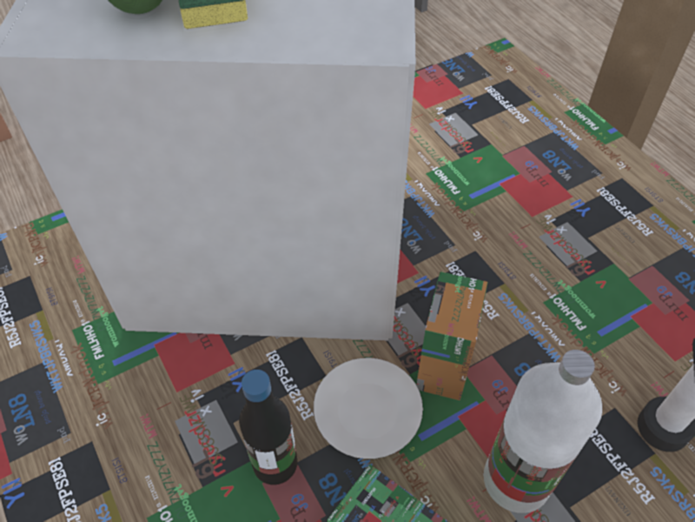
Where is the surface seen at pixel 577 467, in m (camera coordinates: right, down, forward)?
(0.305, 0.274, 0.915)

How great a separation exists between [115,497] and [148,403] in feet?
0.439

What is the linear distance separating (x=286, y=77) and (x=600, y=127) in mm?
855

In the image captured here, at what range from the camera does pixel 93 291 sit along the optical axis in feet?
3.590

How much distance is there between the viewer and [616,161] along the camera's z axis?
1.260m

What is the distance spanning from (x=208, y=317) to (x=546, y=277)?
53.4 centimetres

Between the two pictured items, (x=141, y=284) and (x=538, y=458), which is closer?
(x=538, y=458)

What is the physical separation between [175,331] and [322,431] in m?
0.283

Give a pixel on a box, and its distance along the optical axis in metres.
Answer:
(451, 335), 0.853 metres

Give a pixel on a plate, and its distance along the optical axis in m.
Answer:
[367, 408], 0.965 m

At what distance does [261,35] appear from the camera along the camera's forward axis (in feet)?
2.208

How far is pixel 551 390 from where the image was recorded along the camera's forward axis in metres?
0.683

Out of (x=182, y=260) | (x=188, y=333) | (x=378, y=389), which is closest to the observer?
(x=182, y=260)

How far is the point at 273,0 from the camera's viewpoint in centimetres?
70.9

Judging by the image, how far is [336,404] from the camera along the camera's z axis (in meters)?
0.967

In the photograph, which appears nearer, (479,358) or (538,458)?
(538,458)

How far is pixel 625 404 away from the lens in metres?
0.969

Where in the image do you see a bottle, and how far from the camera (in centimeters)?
[267, 431], 78.5 centimeters

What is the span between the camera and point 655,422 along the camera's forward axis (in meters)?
0.916

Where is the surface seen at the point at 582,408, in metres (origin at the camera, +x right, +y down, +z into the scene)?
(0.232, 0.145, 0.681)
